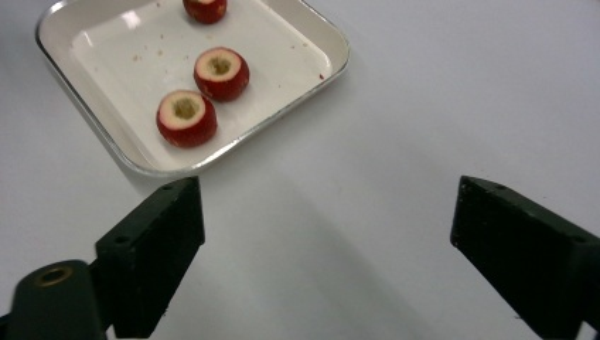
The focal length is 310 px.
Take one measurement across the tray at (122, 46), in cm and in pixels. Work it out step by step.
Actual size ~ 13.8 cm
Edges: (67, 88), (321, 88)
Size in the image = 321 - 67 = 254 px
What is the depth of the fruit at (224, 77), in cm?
17.2
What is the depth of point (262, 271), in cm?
14.7
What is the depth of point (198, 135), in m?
0.159
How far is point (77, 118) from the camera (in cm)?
17.7
